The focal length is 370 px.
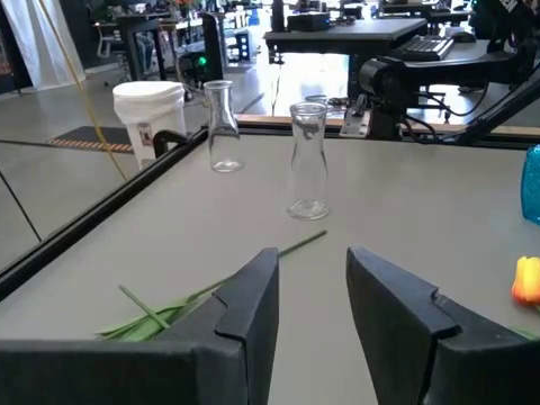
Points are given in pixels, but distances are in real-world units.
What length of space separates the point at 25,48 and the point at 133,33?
204.6 centimetres

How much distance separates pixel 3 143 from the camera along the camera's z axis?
11.165 ft

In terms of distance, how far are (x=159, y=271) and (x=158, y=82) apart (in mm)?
2325

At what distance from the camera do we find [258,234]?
45.7 centimetres

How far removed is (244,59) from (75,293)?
5.28 metres

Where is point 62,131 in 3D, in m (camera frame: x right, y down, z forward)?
(-2.038, -0.701, 3.604)

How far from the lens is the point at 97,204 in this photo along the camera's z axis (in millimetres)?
512

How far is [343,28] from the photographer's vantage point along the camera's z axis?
1.22 meters

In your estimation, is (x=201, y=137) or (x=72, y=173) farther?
(x=72, y=173)

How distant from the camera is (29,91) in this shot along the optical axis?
5.17m

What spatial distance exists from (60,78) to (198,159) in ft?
18.96

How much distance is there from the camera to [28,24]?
4841mm

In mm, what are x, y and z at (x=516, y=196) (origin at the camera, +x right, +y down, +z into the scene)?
(342, -9, 494)

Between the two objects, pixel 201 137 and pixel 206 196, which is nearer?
pixel 206 196

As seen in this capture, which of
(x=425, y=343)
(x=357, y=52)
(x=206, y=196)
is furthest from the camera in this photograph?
(x=357, y=52)

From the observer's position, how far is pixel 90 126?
3.70m

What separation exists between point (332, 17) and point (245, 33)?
13.630ft

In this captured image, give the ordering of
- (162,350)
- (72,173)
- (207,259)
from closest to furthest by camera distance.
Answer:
(162,350), (207,259), (72,173)

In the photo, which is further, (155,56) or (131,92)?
(155,56)

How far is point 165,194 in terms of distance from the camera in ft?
1.86

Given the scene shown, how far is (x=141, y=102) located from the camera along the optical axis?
2.29 metres

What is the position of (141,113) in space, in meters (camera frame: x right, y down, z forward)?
(-0.819, -0.569, 2.335)

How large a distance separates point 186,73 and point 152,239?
4554 mm
